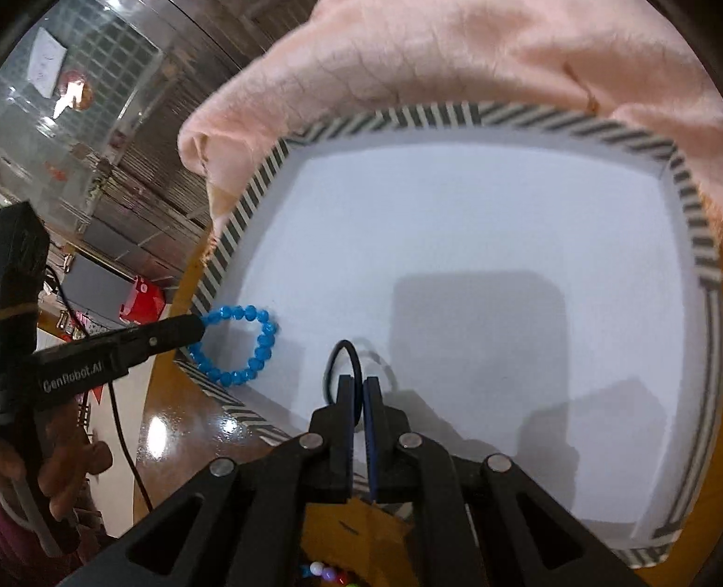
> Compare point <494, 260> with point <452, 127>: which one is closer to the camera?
point <494, 260>
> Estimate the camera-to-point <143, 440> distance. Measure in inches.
roughly 9.2 inches
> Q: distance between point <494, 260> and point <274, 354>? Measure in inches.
roughly 5.9 inches
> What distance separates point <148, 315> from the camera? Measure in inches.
roughly 78.3 inches
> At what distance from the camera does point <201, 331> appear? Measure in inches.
roughly 6.4 inches
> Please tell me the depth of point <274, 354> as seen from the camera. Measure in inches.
roughly 7.3 inches
